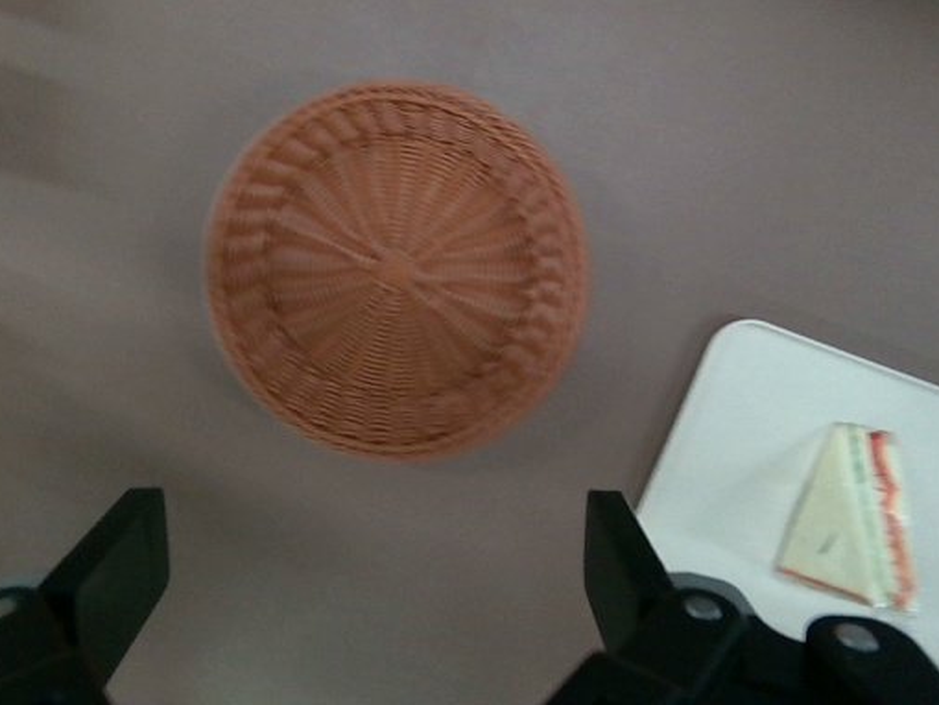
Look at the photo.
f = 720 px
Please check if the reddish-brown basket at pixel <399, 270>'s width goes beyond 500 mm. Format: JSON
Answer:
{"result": false}
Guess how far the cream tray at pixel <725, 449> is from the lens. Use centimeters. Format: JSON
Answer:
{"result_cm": 60.5}
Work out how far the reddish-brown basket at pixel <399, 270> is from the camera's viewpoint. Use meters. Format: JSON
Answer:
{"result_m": 0.586}
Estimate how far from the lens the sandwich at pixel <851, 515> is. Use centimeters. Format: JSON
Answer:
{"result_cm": 59.4}
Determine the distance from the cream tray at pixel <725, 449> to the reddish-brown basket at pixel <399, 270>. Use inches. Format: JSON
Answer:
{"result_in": 12.4}
